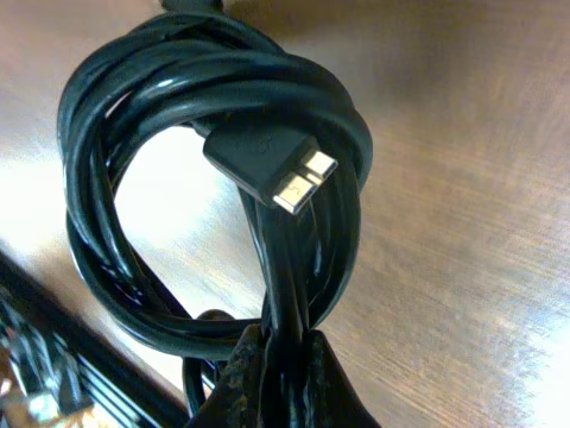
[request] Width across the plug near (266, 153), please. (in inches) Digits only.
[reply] 0.6
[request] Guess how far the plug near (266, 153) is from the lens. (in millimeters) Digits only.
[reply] 77
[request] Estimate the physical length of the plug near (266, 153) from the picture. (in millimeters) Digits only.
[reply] 24
